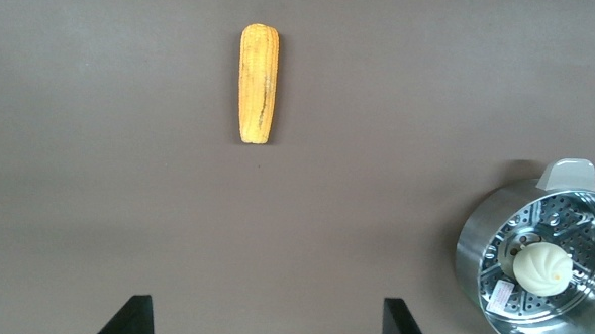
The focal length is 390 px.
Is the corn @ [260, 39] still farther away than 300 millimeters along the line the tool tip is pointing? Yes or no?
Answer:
yes
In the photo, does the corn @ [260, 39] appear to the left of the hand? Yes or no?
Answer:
yes
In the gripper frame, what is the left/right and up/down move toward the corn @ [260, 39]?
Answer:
left: 33 millimeters, up: 179 millimeters
